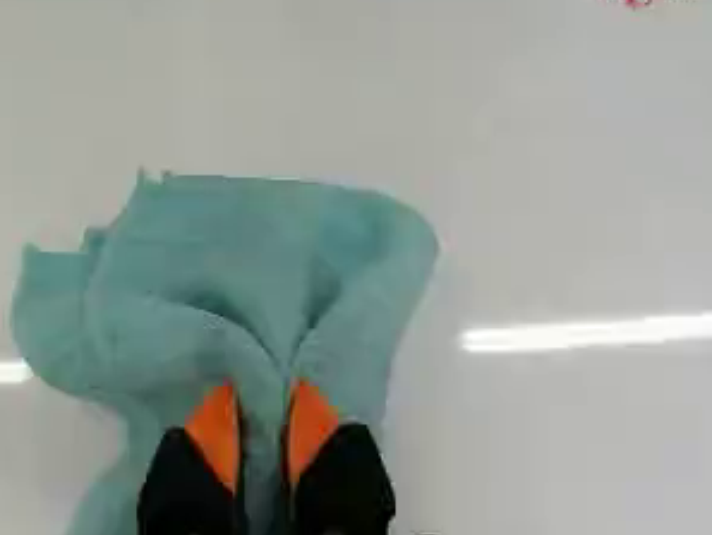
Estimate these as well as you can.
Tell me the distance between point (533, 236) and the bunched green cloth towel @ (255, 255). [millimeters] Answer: About 167 millimeters
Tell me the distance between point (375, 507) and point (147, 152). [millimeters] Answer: About 258 millimeters
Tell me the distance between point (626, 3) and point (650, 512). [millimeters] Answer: About 345 millimeters
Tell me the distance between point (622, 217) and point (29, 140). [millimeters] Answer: About 336 millimeters
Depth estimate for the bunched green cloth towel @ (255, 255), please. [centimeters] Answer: About 21.8 centimeters
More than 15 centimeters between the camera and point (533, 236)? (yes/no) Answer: Yes
